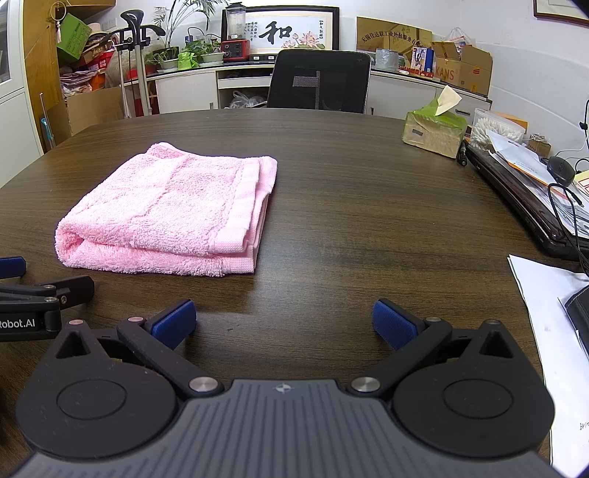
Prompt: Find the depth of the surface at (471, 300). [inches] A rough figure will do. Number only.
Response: 6

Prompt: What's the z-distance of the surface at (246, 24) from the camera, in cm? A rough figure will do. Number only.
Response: 141

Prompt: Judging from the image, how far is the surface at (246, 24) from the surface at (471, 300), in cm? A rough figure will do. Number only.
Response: 200

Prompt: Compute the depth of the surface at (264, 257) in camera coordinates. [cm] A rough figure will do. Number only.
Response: 19

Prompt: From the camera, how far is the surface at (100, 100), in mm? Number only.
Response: 1266

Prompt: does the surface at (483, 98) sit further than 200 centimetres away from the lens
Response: No

